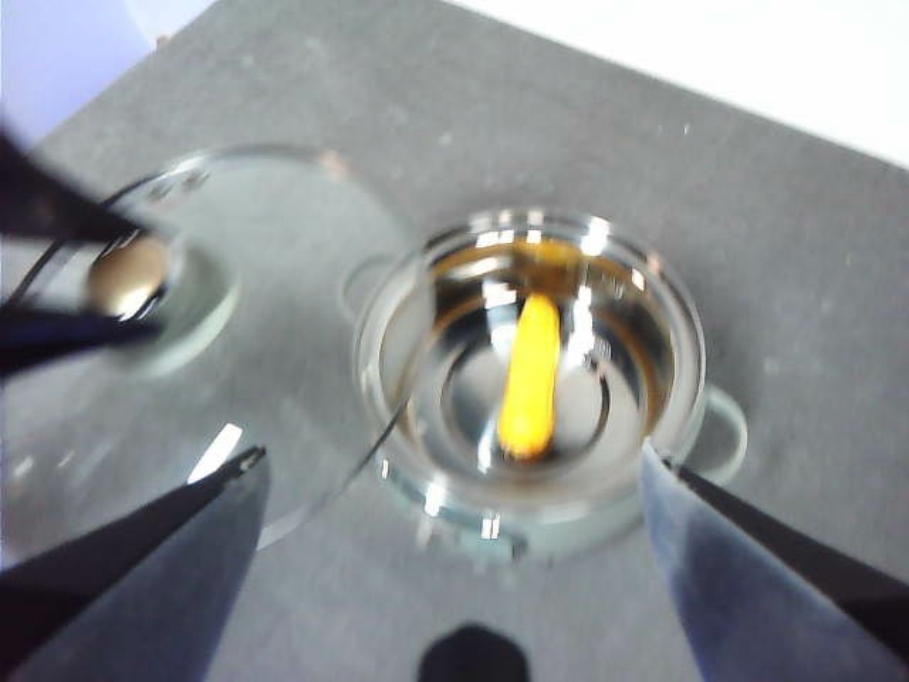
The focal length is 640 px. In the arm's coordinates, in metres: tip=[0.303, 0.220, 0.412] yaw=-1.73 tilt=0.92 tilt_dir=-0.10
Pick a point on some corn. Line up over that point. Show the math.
Corn: at (529, 377)
Going straight down, the gripper lands at: (500, 652)
Offset right in the picture ≈ 0.027 m
Offset up in the picture ≈ 0.173 m
Picture right, in the arm's axes = (cos(yaw), sin(yaw)) = (cos(-1.73), sin(-1.73)) = (-0.159, -0.987)
Picture up, in the arm's axes = (-sin(yaw), cos(yaw)) = (0.987, -0.159)
Move = offset right * picture right + offset up * picture up = 0.027 * (-0.159, -0.987) + 0.173 * (0.987, -0.159) = (0.166, -0.054) m
Goal = tip + move = (0.303, 0.220) + (0.166, -0.054) = (0.469, 0.166) m
Distance to move = sqrt(0.166^2 + (-0.054)^2) = 0.175 m
Lined up to begin with (within 0.02 m)? 0.175 >= 0.02, so no
